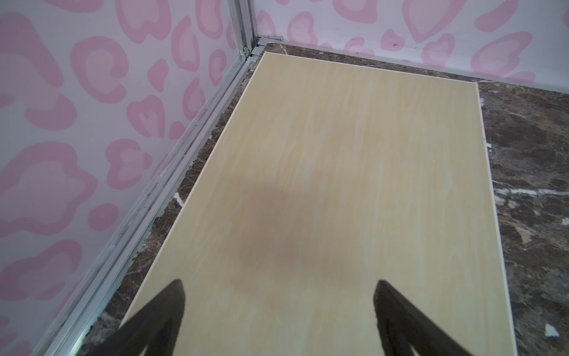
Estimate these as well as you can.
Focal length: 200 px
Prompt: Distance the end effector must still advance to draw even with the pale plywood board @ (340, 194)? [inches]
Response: 4.8 in

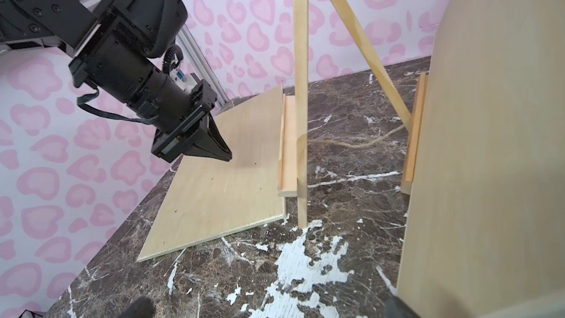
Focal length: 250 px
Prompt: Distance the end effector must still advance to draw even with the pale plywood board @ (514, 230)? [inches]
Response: 0.2 in

